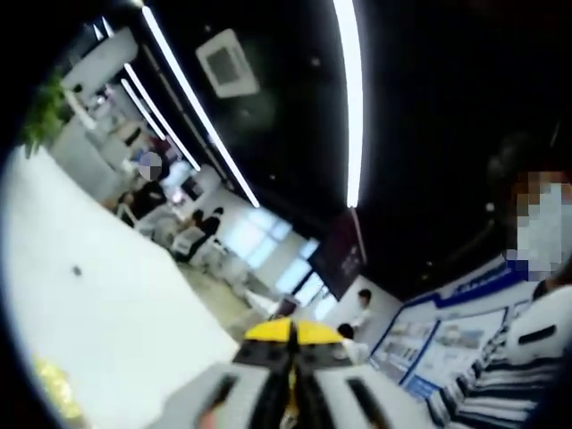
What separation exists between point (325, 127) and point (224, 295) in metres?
3.67

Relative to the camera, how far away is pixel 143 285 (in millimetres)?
507

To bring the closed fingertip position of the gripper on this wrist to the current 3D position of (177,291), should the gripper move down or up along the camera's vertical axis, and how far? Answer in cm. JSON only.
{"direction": "down", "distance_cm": 22.1}

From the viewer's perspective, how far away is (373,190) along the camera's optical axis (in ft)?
8.04

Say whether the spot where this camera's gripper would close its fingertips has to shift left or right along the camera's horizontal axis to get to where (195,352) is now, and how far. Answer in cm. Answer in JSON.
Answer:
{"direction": "left", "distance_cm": 30.7}

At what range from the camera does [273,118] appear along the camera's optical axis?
2398 mm

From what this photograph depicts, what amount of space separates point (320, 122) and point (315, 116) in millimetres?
107

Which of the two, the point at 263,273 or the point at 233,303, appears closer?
the point at 233,303

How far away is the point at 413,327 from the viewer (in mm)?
2358

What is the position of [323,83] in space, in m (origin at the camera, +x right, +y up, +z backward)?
(0.315, 1.600, -1.507)

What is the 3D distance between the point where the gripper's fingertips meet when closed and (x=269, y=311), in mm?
2055

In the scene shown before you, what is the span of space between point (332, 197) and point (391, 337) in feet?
9.67

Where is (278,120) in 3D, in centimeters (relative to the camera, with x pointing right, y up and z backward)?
(-22.3, 165.9, -238.1)

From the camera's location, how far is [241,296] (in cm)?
429.6

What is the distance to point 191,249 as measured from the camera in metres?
3.20

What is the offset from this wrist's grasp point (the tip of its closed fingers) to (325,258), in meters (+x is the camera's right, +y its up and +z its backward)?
(0.150, -0.066, -0.721)

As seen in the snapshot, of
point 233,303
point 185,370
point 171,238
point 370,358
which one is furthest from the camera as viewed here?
point 233,303

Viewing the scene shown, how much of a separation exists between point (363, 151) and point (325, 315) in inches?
139.99

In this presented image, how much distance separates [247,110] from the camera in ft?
8.21

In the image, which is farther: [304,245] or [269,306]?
[304,245]

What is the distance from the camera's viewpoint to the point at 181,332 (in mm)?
485

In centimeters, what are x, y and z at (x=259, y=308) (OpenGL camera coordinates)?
(-37.2, -82.5, -191.6)

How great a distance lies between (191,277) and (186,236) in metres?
0.95

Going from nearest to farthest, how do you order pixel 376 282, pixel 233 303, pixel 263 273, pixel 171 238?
pixel 171 238
pixel 233 303
pixel 376 282
pixel 263 273

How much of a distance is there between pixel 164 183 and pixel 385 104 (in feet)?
19.38

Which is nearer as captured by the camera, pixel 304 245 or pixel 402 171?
pixel 402 171

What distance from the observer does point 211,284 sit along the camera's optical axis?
12.028 ft
